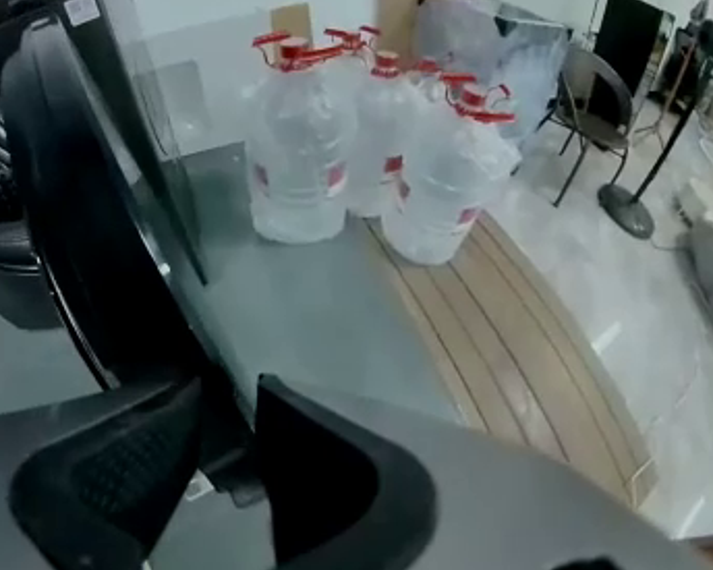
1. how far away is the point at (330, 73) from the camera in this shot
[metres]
approximately 0.601 metres
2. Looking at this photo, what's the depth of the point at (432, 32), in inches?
approximately 46.3 inches
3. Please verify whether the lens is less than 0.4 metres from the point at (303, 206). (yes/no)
no
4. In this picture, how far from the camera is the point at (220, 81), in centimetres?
approximately 87.7 centimetres
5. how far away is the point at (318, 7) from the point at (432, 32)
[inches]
approximately 20.7 inches
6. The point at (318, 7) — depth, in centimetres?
approximately 99.1 centimetres
